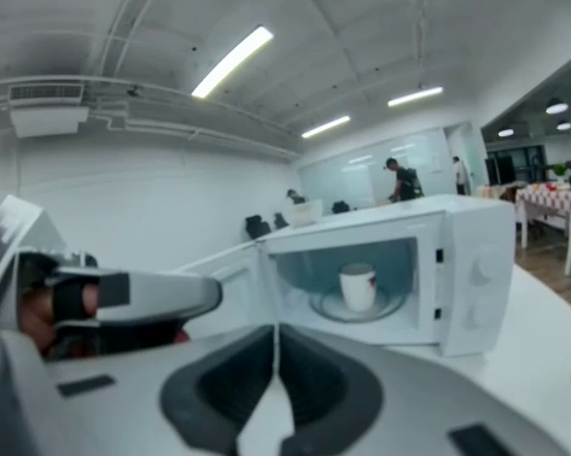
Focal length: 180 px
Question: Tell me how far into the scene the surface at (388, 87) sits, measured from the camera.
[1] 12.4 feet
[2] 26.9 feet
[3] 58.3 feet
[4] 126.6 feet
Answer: [1] 12.4 feet

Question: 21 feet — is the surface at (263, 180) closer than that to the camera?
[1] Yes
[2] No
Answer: [1] Yes

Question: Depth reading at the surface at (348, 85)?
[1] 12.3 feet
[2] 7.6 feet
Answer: [1] 12.3 feet

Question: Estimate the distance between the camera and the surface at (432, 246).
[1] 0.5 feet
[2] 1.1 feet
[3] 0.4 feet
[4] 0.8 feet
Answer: [4] 0.8 feet

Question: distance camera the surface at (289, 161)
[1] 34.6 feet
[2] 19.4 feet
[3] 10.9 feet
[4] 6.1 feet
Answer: [2] 19.4 feet

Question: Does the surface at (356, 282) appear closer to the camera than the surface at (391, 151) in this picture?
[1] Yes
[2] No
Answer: [1] Yes

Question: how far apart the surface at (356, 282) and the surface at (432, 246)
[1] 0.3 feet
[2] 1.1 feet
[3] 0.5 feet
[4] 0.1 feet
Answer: [3] 0.5 feet

